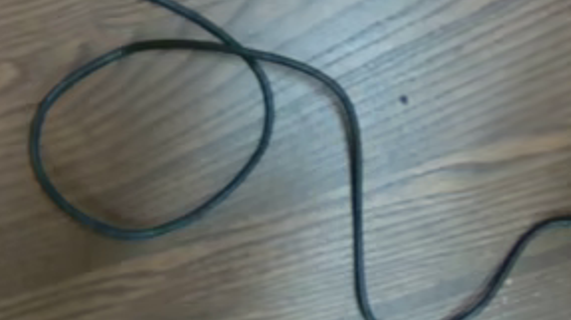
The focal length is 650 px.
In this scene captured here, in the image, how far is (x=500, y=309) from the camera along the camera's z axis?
38.4cm

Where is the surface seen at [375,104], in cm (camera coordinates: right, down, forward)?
(5.2, -3.2, 37.4)

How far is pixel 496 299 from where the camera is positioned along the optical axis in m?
0.384

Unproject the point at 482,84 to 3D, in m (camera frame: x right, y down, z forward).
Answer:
(0.116, -0.044, 0.378)

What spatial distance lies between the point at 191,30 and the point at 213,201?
3.79 inches

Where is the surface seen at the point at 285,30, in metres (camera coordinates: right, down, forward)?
(0.001, -0.073, 0.369)

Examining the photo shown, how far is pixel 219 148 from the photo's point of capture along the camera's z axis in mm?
369

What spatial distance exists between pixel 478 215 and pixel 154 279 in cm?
19.3

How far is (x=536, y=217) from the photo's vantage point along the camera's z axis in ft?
1.257

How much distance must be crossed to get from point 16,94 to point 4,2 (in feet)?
0.162

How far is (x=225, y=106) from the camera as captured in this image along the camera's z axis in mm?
369

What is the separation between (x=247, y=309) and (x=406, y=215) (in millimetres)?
108

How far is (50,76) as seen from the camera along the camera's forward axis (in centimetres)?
36.2

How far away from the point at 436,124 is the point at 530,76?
6.4cm

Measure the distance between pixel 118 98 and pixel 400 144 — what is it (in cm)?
16.2

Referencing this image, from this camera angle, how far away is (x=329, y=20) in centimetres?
37.0

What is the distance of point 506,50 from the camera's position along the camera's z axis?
37.8cm

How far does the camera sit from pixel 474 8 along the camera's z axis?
37.5cm
